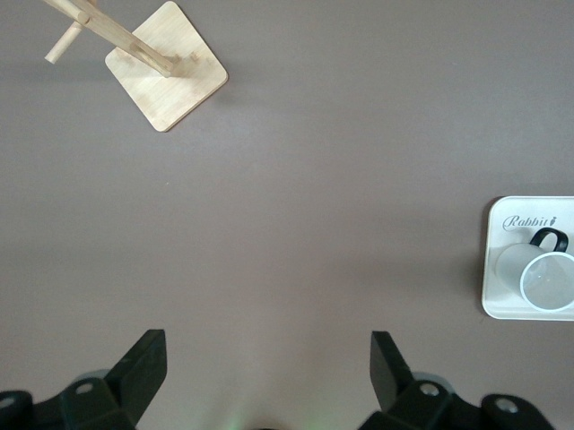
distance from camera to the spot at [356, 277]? About 63.6 centimeters from the camera.
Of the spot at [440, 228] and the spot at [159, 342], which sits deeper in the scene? The spot at [440, 228] is deeper.
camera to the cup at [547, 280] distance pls Roughly 61.2 centimeters.
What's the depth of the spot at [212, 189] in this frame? About 63.2 centimeters from the camera.
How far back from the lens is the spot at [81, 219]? It's 65.7 centimeters away.
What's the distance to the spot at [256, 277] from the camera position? Its depth is about 64.9 centimeters.
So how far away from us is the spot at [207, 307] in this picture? Maybe 66.5 centimeters.
